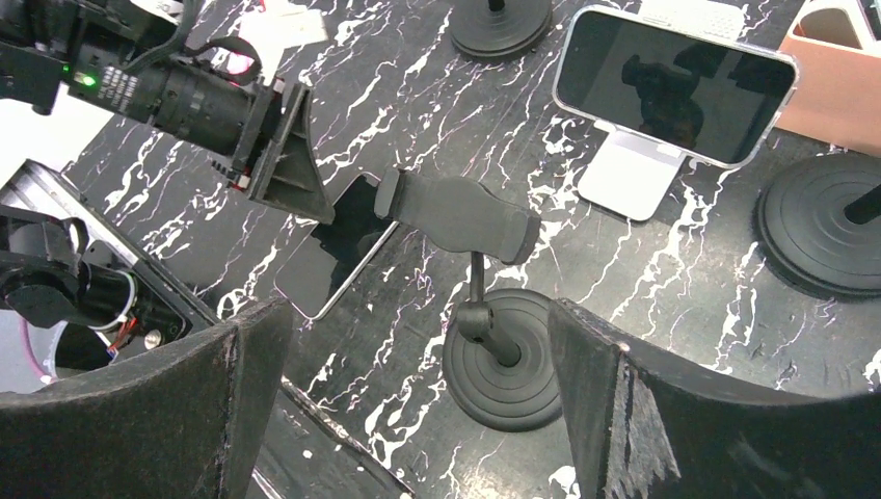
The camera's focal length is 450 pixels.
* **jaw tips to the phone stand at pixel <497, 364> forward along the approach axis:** 7.5 centimeters
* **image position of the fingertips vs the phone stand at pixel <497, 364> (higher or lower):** higher
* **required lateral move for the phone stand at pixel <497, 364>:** right
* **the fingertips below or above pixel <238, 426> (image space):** above
